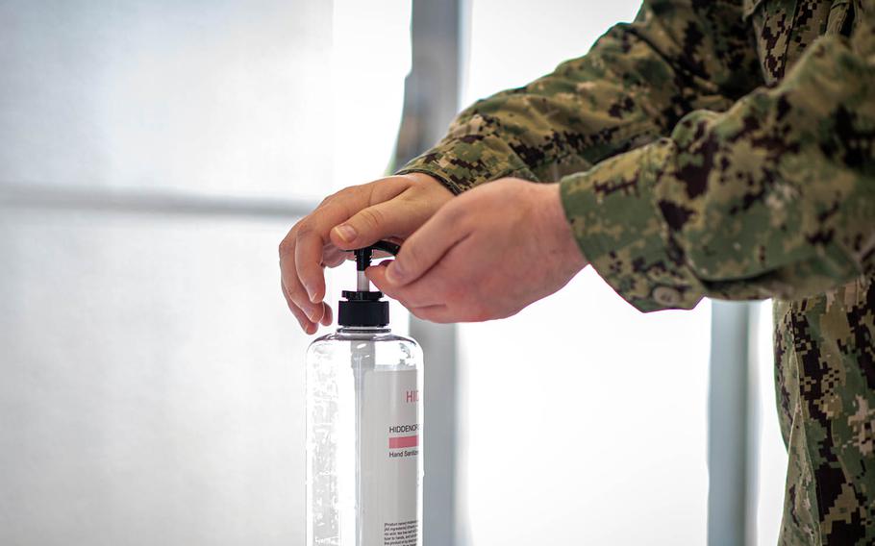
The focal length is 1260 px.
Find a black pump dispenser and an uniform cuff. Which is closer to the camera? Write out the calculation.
Black pump dispenser: pixel (362, 296), depth ≈ 108.0 cm
Uniform cuff: pixel (630, 231), depth ≈ 90.7 cm
Depths: 90.7 < 108.0
Answer: uniform cuff
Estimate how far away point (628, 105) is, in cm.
115.5
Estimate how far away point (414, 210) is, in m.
1.081
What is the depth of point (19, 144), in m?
1.392
